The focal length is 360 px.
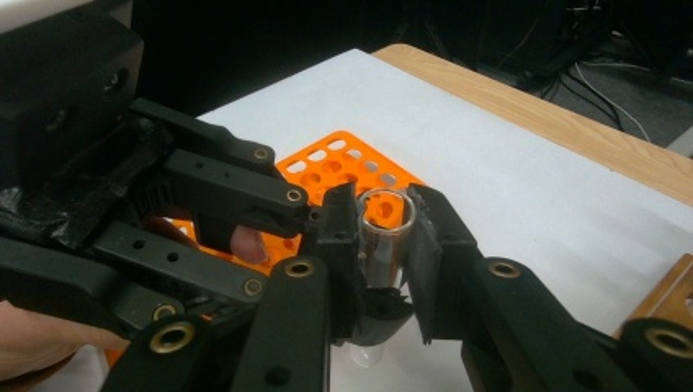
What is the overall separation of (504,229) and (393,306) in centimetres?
25.4

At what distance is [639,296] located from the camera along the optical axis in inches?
9.99

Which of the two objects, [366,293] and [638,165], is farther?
[638,165]

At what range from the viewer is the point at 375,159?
0.31 metres

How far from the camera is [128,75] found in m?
0.12

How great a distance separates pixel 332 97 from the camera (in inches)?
18.85

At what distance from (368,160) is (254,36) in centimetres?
92.5

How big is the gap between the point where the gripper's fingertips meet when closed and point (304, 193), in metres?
0.03

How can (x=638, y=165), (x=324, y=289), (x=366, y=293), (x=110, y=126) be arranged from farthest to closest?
(x=638, y=165) → (x=110, y=126) → (x=366, y=293) → (x=324, y=289)

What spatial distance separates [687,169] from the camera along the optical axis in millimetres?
360

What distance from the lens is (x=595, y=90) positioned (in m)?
1.50

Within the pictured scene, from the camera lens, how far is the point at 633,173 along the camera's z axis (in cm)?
36.2

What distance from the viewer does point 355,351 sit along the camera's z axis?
24.6 centimetres

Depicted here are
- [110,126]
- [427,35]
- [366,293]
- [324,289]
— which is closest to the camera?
[324,289]

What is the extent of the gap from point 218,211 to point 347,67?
45.1 centimetres

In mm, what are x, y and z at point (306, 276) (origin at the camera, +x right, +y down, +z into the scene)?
(-7, 15, 67)

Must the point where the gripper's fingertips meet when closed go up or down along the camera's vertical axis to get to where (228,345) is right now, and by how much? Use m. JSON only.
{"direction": "down", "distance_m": 0.020}

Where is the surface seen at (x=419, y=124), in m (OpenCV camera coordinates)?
(0.086, -0.083, 0.419)

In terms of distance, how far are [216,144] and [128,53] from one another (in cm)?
3.9

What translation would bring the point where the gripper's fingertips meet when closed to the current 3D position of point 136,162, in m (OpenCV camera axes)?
(-0.077, -0.017, 0.003)

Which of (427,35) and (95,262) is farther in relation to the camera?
(427,35)

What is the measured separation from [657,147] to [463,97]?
0.22m

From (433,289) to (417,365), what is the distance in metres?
0.19

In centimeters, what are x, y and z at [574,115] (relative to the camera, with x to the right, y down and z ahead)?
(28.2, -9.9, 43.6)

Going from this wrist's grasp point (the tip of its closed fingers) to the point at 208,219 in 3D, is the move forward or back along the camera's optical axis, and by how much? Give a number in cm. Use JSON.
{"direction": "forward", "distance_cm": 3.1}

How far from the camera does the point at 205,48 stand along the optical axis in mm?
957

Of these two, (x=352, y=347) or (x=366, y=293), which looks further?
(x=352, y=347)
